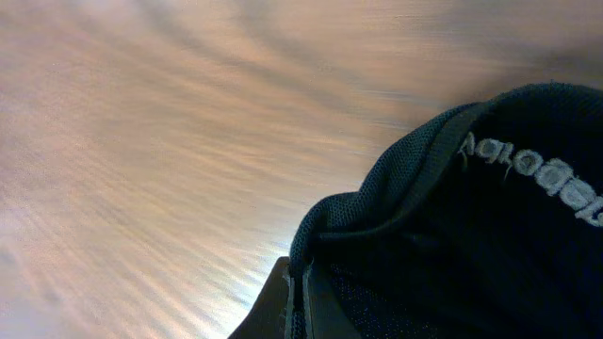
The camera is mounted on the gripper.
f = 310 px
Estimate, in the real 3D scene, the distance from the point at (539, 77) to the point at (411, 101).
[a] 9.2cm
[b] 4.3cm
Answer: b
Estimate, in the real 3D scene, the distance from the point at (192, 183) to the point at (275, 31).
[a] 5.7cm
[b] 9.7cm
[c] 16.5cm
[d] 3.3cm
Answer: b
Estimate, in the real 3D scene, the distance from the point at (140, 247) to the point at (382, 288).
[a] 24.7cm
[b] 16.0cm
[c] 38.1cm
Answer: b
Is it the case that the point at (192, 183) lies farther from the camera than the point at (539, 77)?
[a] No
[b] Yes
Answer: b
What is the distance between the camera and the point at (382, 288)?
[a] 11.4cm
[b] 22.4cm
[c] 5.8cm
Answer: a
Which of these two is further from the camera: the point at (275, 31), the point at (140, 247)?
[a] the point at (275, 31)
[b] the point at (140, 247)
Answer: b
